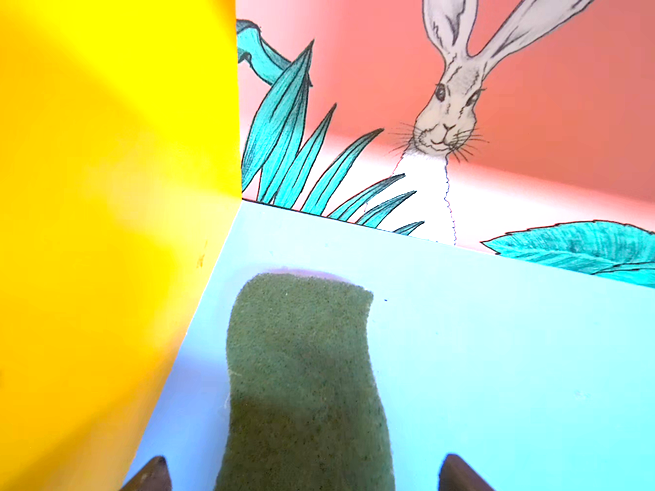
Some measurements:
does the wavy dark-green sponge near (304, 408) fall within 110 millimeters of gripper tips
Yes.

